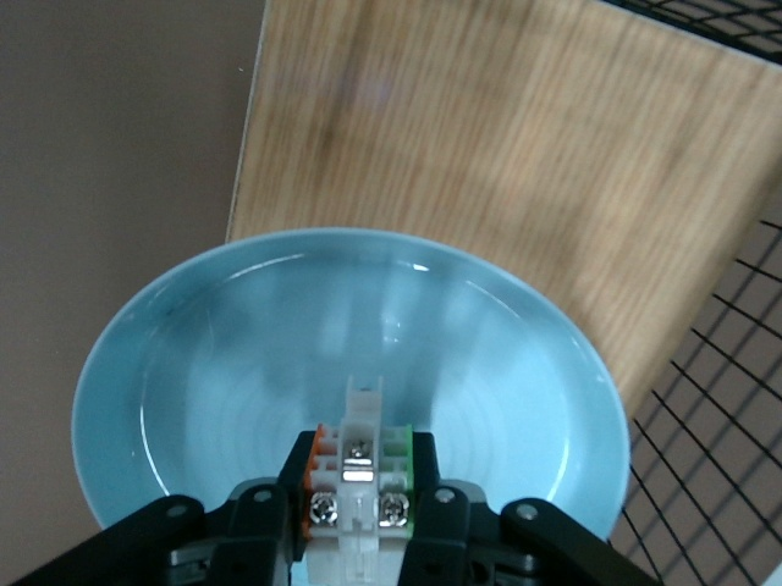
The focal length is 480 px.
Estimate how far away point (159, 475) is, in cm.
16.0
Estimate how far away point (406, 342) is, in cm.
14.8
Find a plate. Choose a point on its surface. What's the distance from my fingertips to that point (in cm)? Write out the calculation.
Where the fingertips would meet: pixel (365, 477), depth ≈ 16.4 cm
Plate: pixel (237, 350), depth ≈ 14.8 cm
Ahead = object depth - fingertip depth = 14.8 - 16.4 = -1.6 cm
Right of the fingertips ≈ -3.9 cm
Down from the fingertips ≈ -4.6 cm
Straight-line distance = √(ahead² + right² + down²) = √((-1.6)² + (-3.9)² + (-4.6)²) = 6.2 cm
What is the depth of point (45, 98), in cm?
27.6
